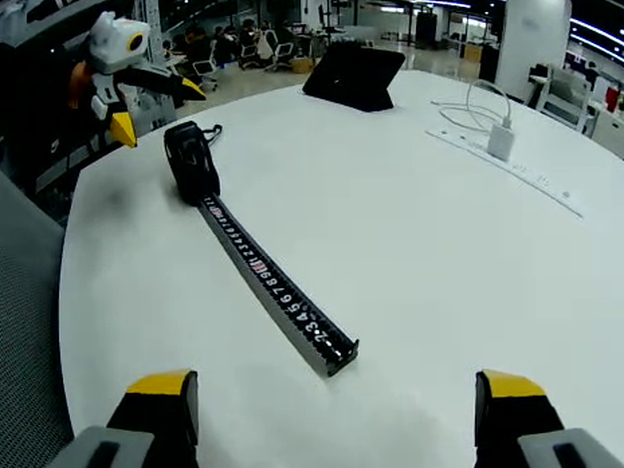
How far is the surface at (236, 314) from me, looking through this camera? -> 20.2 cm
For this photo, is the surface at (236, 133) or the surface at (528, 73) closer to the camera? -> the surface at (236, 133)
Less than 30 cm between the lens and the surface at (320, 331)? -> yes
Which is further off, the surface at (184, 298) or the surface at (305, 10)? -> the surface at (305, 10)
Guess how far the surface at (266, 36) is from the lens. -> 418.3 cm
Please determine how far apart the surface at (236, 133) and the surface at (184, 298) are. -> 34.2 cm
distance from the surface at (320, 331) to the surface at (266, 36)? -> 545.9 cm
